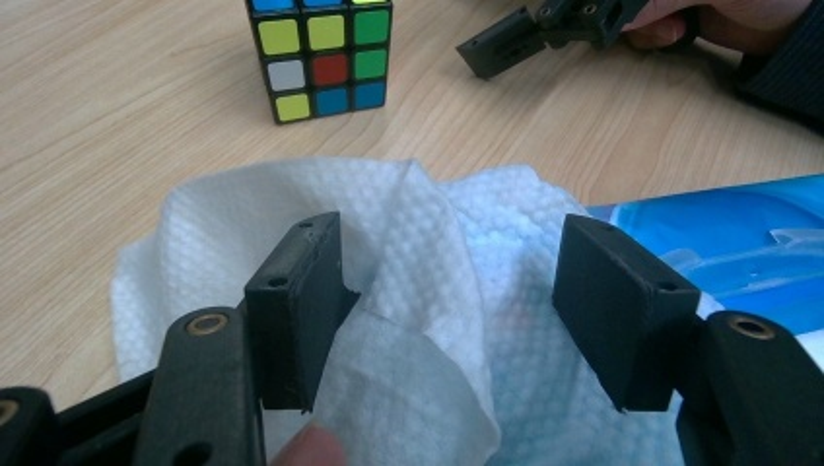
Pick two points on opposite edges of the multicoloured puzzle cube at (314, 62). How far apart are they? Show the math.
Actual size: about 5.5 cm
Edges: (261, 62), (387, 62)
Size in the image = 387 - 261 = 126 px
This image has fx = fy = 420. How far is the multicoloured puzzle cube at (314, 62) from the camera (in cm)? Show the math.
Distance = focal length * actual size / size in the image = 420 * 5.5 / 126 = 18.3 cm
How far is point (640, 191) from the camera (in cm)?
20.8
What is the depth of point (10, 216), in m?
0.167
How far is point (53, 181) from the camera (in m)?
0.176
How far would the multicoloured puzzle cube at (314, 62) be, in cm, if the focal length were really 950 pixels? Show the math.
Distance = focal length * actual size / size in the image = 950 * 5.5 / 126 = 41.5 cm
